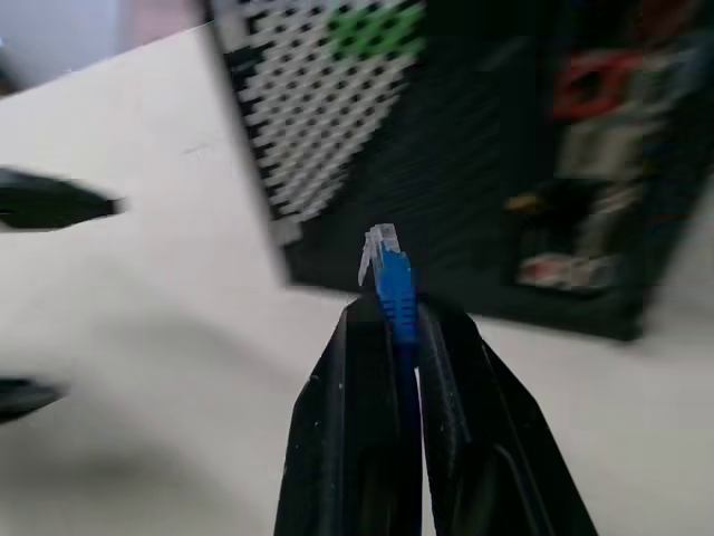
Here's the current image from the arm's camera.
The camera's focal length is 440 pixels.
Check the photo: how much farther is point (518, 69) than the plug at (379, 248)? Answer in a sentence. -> Point (518, 69) is more remote from the camera than the plug at (379, 248) by 2.0 inches.
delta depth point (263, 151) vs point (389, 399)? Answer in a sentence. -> The front-to-back separation from point (389, 399) back to point (263, 151) is 5.8 inches.
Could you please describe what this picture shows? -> Black gripper fingers hold a cable with a clear-tipped connector above a white surface, with a blurry dark object with a perforated pale panel behind it and two more dark pointed tips at the left.
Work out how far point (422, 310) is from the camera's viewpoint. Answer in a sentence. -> The camera sees point (422, 310) at a depth of 3.3 inches.
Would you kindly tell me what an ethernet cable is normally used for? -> Connecting devices to a wired network.
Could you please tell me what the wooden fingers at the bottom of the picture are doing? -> The fingers at the bottom are actually black and don't look wooden, and they are holding a cable.
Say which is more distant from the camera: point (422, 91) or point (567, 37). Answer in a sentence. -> Of the two, point (422, 91) and point (567, 37), the farther is point (422, 91).
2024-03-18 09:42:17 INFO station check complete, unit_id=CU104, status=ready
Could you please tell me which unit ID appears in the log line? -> CU104
